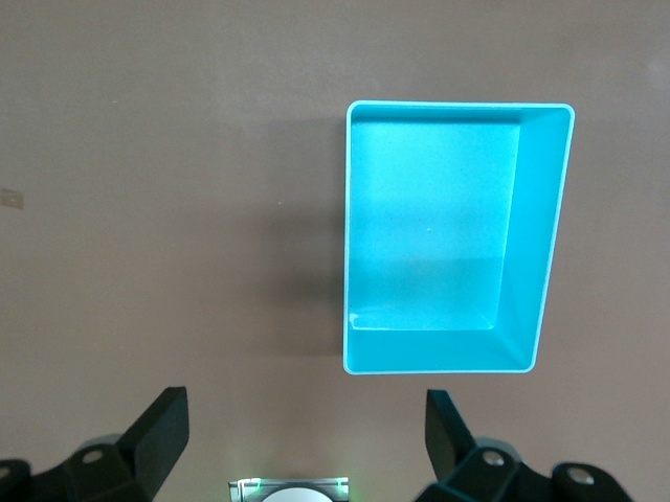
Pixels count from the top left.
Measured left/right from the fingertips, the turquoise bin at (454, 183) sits 0.171 m to the right.
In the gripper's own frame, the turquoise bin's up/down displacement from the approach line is 0.108 m up.
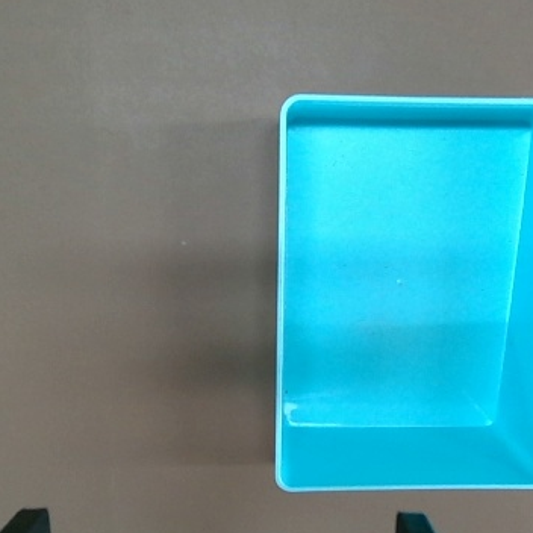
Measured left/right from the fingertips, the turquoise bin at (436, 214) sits 0.171 m to the right.
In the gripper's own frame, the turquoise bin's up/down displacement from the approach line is 0.108 m up.
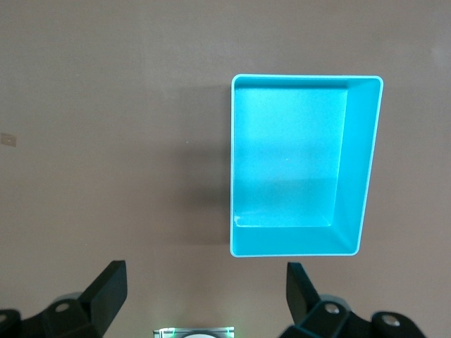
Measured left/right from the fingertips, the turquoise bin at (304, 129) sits 0.170 m to the right.
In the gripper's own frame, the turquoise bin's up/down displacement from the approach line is 0.095 m up.
